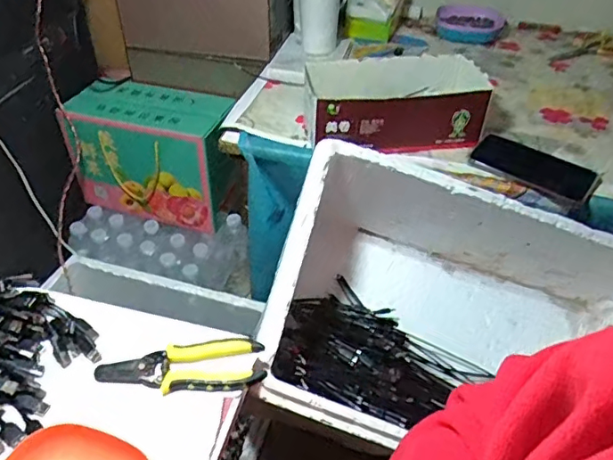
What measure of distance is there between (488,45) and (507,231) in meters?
0.513

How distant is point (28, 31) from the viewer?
92.6cm

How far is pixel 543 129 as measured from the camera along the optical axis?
0.855 meters

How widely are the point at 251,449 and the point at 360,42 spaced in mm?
784

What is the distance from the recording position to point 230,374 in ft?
1.753

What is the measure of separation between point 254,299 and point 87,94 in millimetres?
547

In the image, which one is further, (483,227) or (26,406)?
(483,227)

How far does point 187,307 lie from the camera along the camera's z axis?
101.4 cm

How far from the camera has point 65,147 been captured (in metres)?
1.063

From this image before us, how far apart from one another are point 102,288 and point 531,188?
77.6 centimetres

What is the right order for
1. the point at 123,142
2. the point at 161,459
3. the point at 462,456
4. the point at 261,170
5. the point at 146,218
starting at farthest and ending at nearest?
the point at 146,218 > the point at 123,142 > the point at 261,170 > the point at 161,459 > the point at 462,456

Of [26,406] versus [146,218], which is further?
[146,218]

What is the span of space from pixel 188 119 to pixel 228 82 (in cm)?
10.9

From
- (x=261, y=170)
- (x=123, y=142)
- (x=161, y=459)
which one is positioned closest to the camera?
(x=161, y=459)

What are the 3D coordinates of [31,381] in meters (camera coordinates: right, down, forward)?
(-0.275, 0.151, 0.526)

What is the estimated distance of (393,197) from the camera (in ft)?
2.540

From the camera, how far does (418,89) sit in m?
0.858

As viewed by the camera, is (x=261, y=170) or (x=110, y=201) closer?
(x=261, y=170)

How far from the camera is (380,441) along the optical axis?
1.911 ft

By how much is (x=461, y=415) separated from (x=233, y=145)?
0.546 metres

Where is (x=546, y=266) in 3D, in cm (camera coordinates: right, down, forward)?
(35.1, 5.3, 80.9)

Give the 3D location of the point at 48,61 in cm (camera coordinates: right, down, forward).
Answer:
(-47.7, -31.1, 97.4)

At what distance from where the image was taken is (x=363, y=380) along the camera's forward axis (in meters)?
0.685
